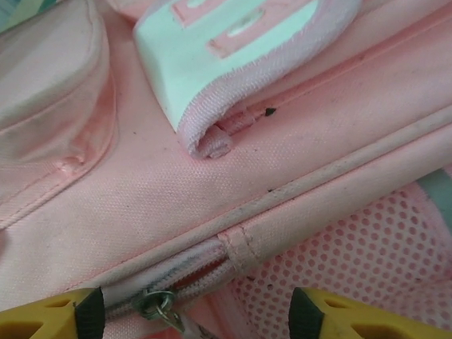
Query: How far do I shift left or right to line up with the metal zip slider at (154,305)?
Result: 13 millimeters to the left
